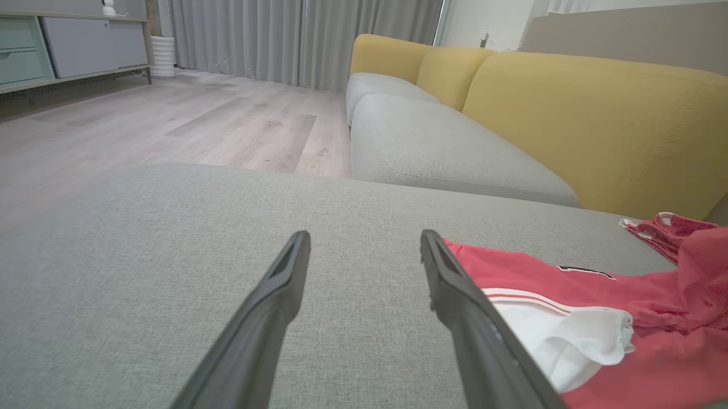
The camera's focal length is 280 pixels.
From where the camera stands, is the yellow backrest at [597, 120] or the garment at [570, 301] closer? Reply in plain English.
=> In the comparison between the yellow backrest at [597, 120] and the garment at [570, 301], the closer to the camera is the garment.
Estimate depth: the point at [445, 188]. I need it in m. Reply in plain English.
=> The point at [445, 188] appears at a camera distance of 0.653 meters.
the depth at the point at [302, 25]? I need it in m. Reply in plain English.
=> Along the camera's viewing axis, the point at [302, 25] is 3.093 meters out.
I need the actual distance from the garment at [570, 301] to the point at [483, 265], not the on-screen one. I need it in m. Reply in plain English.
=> Measured in 3D, the distance from the garment at [570, 301] to the point at [483, 265] is 0.085 meters.
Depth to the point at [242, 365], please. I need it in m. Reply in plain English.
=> The picture puts the point at [242, 365] at a depth of 0.058 meters.
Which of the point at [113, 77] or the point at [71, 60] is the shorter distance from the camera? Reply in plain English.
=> For the point at [113, 77] versus the point at [71, 60], closer to the camera is the point at [71, 60].
